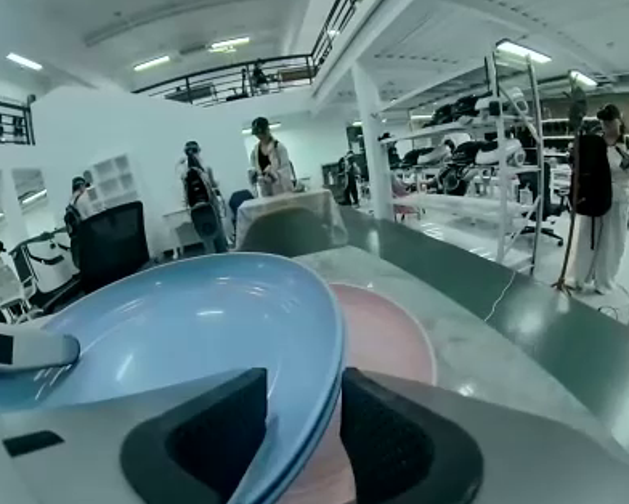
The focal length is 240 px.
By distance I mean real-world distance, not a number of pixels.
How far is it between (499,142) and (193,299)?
6.651 feet

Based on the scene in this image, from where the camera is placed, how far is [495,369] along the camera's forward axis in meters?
0.168

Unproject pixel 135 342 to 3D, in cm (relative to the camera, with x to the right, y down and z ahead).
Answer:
(-13.2, 6.8, 14.9)

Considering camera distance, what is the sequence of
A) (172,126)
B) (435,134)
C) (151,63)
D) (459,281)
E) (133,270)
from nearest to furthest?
(133,270), (459,281), (435,134), (172,126), (151,63)

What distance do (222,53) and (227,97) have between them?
291.8 cm

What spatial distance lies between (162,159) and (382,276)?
4101 millimetres

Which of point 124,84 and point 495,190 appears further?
point 124,84

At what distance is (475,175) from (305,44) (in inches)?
266.39

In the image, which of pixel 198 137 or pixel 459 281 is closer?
pixel 459 281

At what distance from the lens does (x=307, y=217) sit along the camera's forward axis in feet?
3.086

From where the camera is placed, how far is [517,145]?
4.828 feet

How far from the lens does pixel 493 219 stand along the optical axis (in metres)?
1.759

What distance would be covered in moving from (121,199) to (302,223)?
3798mm

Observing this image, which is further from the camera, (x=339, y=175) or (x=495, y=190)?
(x=339, y=175)

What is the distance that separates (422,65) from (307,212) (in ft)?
13.796

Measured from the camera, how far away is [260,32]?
5617 mm

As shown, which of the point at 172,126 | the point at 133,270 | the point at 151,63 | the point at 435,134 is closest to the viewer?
the point at 133,270

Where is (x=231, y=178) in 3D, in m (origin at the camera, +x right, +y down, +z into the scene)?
(-1.338, -1.190, 3.726)

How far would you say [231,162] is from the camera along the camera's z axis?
3.672 m

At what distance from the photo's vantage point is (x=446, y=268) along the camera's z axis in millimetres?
1825

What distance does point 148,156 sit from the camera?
10.430ft

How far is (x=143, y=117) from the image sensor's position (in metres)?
3.012

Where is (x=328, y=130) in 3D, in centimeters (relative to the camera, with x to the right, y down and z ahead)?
(35.9, -307.9, 578.6)
